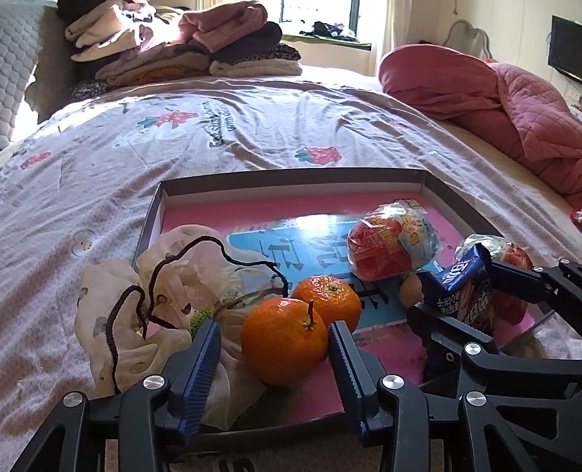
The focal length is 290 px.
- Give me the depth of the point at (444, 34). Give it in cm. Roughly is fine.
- Somewhere near 231 cm.
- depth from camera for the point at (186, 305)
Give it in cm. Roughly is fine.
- Looks like 12 cm.
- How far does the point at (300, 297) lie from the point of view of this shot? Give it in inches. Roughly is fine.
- Maybe 6 in.
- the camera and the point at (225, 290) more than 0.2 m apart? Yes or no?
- No.
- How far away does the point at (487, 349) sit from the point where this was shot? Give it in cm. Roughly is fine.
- 9 cm.
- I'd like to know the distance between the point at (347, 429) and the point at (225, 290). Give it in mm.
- Around 94 mm.
